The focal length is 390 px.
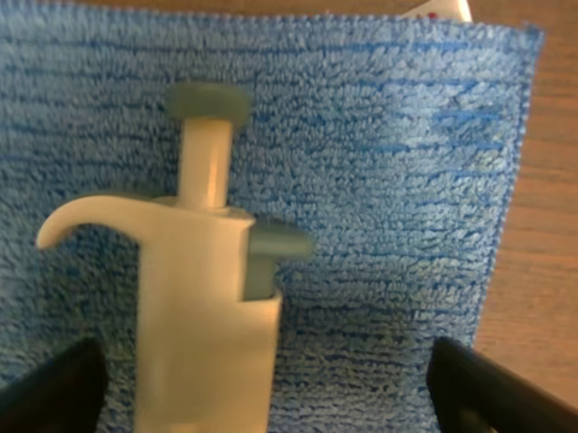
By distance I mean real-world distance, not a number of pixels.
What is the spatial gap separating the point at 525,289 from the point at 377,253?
4.7 cm

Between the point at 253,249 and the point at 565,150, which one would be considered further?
the point at 565,150

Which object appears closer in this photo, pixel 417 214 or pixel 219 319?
pixel 219 319

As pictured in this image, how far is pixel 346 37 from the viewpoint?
93 mm

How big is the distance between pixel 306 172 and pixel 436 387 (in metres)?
0.06

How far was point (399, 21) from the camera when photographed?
0.09 metres

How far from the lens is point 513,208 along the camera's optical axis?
112 millimetres

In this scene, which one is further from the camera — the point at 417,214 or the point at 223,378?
the point at 417,214

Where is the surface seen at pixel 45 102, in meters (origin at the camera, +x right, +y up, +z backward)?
(-0.062, 0.029, -0.094)

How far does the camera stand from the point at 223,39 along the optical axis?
95 millimetres

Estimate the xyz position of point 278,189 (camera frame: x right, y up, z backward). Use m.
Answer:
(-0.003, 0.007, -0.101)

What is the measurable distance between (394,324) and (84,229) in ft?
0.28

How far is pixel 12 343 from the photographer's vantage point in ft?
0.33

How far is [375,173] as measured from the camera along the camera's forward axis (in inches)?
3.96

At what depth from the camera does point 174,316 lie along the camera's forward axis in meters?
0.08

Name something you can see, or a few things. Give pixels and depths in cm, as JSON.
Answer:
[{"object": "blue cloth", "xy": [397, 181], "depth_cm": 10.1}, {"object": "pipette", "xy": [205, 314], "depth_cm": 8.1}]

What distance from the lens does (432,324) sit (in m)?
0.11

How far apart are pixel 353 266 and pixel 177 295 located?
0.05 m
